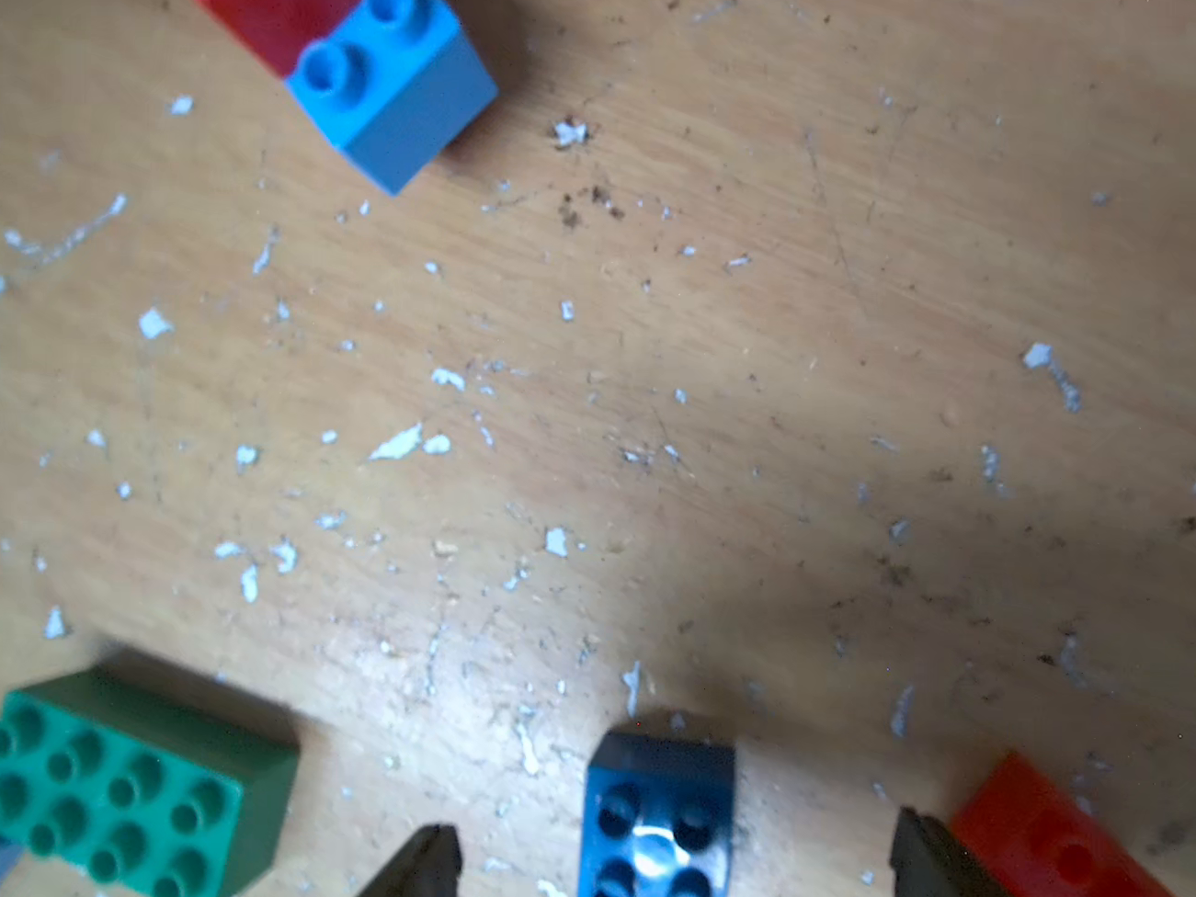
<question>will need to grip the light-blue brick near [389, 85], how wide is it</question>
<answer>Roughly 3.1 centimeters</answer>
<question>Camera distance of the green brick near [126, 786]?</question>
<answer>Roughly 13.9 centimeters</answer>
